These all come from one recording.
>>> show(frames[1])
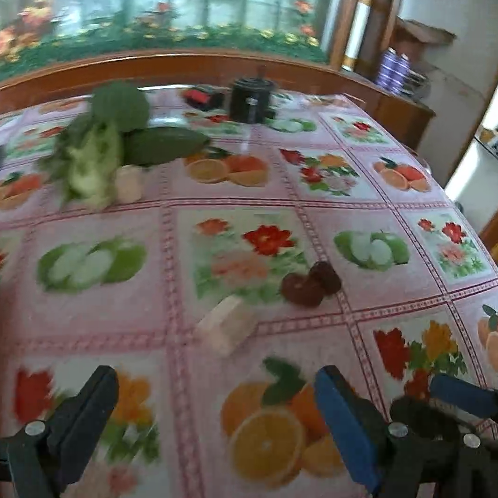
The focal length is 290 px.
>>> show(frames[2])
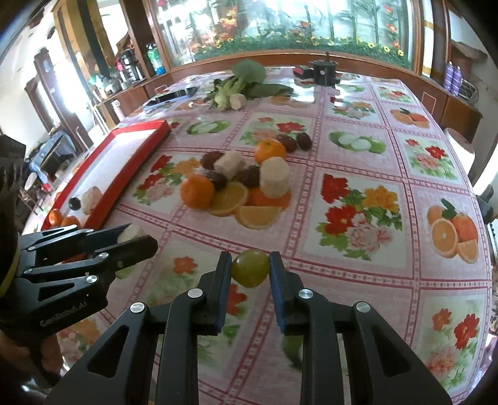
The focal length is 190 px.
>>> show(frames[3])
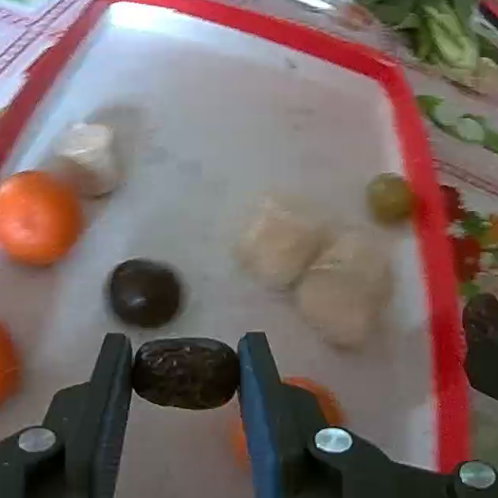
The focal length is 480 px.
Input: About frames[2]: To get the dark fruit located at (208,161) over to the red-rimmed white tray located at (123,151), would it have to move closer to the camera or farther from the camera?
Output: farther
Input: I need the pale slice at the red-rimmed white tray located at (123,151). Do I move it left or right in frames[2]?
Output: left
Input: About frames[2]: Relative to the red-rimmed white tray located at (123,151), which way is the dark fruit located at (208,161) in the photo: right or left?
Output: right
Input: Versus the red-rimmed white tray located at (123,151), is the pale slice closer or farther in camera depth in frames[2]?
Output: closer
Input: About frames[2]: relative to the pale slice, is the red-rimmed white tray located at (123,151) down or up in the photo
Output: up
